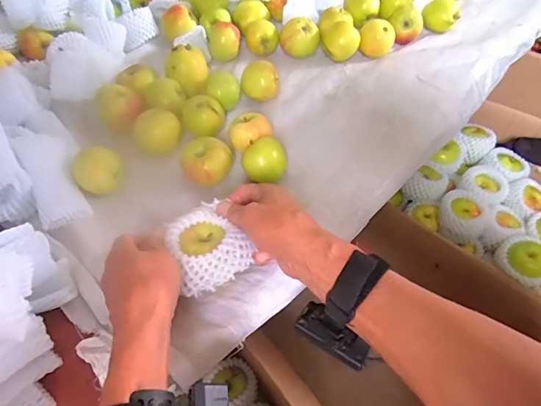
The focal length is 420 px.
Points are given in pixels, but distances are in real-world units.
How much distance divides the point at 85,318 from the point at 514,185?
713 millimetres

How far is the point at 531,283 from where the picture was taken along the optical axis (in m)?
0.641

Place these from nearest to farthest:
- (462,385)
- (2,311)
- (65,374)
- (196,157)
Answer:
(462,385) → (2,311) → (65,374) → (196,157)

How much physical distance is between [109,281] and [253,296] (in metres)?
0.143

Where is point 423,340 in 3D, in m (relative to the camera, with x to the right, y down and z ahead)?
(0.113, 0.102, 0.313)

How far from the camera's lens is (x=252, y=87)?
2.144ft

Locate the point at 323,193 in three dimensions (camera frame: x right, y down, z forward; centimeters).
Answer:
(6.9, -1.3, 54.5)

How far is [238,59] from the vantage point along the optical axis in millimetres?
756

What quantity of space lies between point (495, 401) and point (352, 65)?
58.2 centimetres

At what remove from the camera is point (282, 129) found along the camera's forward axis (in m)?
0.633

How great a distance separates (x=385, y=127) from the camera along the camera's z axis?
1.993 feet

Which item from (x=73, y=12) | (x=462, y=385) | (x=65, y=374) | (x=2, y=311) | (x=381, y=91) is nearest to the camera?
(x=462, y=385)

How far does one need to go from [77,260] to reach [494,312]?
2.005ft

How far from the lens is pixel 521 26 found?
0.769 metres

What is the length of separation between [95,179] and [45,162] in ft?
0.212

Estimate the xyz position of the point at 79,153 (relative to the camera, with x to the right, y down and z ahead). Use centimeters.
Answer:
(-24.8, -6.4, 54.6)

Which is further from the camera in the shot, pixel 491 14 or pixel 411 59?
pixel 491 14

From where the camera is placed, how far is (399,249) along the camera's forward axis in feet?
2.396

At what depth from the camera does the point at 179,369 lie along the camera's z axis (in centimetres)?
38.6

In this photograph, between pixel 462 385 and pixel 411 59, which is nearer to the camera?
pixel 462 385

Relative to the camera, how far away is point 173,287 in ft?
1.205

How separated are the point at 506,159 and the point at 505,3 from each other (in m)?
0.317
